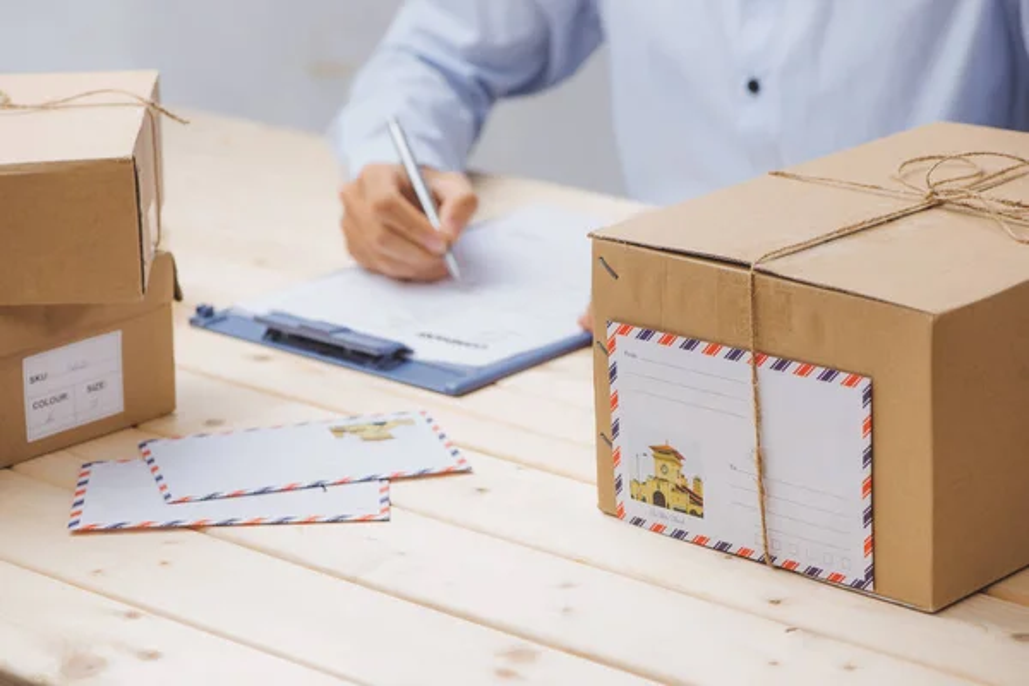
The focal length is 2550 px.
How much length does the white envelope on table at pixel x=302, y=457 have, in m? 0.19 m
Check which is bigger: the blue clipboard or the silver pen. the blue clipboard
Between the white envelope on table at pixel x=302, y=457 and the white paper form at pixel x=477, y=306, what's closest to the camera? the white envelope on table
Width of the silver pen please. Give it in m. 0.01 m
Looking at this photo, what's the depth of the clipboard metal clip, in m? 1.74 m
